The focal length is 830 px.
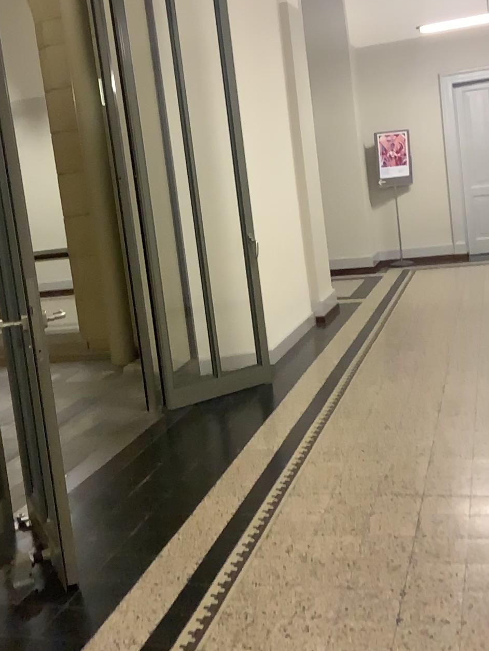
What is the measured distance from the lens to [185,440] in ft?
15.6

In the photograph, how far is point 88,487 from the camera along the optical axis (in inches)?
158

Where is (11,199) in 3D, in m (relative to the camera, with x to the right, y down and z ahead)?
(-0.85, -0.46, 2.98)

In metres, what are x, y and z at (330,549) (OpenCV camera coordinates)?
(0.33, 0.87, 3.30)

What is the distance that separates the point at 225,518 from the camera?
12.2ft

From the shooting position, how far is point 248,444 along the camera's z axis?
4.58 m

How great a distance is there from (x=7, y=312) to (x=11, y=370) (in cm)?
33

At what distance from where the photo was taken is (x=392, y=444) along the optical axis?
4.35 metres

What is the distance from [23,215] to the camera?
308cm

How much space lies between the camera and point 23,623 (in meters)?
3.01

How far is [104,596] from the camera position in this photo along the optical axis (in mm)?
3137

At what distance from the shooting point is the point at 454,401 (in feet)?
16.1

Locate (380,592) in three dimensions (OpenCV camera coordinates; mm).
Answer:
(469, 916, 2946)
